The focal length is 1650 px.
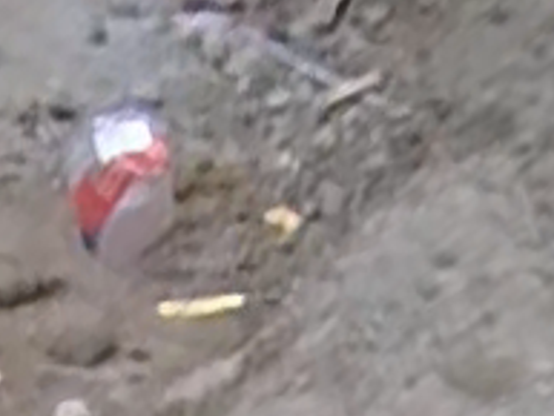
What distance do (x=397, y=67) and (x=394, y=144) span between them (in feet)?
0.580

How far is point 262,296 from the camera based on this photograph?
1.158m

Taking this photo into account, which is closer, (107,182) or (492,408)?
(492,408)

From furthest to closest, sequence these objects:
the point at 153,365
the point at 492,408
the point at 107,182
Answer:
the point at 107,182 > the point at 153,365 > the point at 492,408

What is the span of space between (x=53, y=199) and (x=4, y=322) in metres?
0.194

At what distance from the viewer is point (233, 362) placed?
1.045 m

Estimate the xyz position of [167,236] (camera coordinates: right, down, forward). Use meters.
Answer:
(-0.082, 0.022, 1.241)

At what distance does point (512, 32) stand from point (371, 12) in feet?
0.748

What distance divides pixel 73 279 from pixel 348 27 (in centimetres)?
51.3

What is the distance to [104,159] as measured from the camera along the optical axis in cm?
125.8

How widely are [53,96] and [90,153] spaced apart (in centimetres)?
18.8

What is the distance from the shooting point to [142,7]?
173.2 centimetres

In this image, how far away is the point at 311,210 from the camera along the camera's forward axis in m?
1.257

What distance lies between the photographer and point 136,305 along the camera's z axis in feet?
3.811

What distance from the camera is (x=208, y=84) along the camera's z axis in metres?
1.494

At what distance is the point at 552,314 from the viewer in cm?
98.6

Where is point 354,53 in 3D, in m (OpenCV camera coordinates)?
(0.070, -0.141, 1.525)

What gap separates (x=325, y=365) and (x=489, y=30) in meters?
0.548

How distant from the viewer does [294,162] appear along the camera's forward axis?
1.329 meters

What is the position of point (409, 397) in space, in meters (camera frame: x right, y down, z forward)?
(0.073, 0.106, 0.933)

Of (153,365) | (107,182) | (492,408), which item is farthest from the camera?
(107,182)

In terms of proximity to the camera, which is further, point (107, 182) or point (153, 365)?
point (107, 182)
